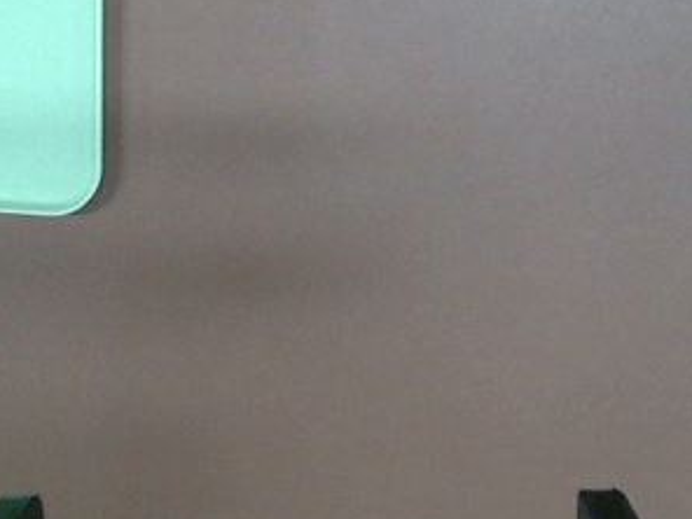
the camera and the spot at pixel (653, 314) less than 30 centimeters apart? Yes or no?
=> No.
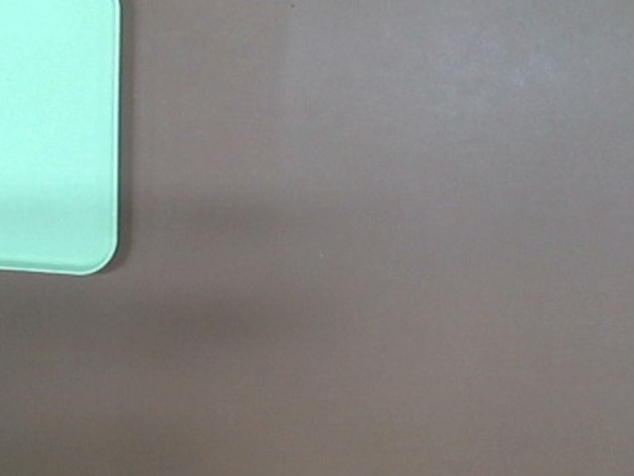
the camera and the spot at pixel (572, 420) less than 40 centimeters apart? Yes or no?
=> No.
